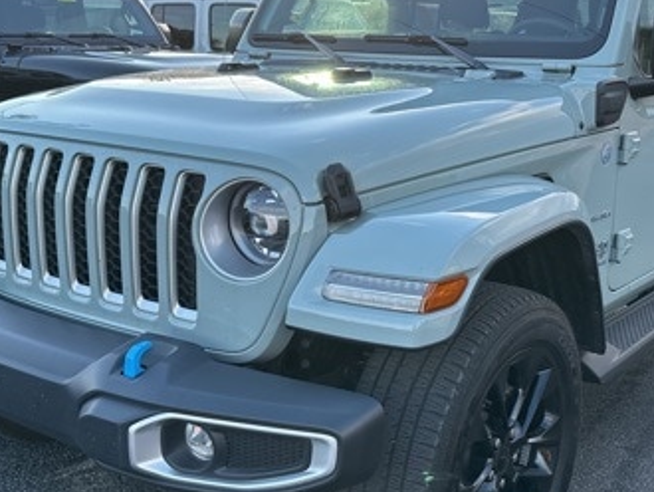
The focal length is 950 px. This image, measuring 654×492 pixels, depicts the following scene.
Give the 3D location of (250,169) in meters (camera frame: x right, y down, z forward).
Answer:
(-0.17, -0.17, 2.18)

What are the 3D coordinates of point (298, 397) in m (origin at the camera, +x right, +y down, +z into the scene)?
(-0.06, 0.32, 2.01)

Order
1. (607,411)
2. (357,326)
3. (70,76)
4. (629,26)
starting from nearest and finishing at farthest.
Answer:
(357,326) < (629,26) < (607,411) < (70,76)

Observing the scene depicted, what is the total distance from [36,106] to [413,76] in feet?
3.87

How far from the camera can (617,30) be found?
3137 mm

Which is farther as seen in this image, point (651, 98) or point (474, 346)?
point (651, 98)

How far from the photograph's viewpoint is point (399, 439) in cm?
213

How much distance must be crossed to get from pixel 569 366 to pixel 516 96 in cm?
82

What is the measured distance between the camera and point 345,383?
2487 millimetres

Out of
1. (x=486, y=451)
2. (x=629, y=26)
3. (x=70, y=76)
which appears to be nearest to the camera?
(x=486, y=451)

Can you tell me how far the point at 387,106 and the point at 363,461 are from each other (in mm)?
1021

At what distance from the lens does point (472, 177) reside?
8.38 feet

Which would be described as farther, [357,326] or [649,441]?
[649,441]

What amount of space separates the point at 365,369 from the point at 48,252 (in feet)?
3.13

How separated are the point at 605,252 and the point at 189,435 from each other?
5.48 ft

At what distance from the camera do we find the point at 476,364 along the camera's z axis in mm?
2194

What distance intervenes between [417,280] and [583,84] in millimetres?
1347

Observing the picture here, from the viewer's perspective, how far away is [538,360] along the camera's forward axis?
250cm

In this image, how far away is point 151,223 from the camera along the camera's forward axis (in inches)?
92.2

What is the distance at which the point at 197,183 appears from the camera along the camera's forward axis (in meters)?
2.27

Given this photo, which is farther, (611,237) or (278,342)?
(611,237)

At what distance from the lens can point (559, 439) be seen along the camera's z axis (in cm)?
268

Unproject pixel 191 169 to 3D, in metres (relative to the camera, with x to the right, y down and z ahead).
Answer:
(-0.32, -0.18, 2.25)
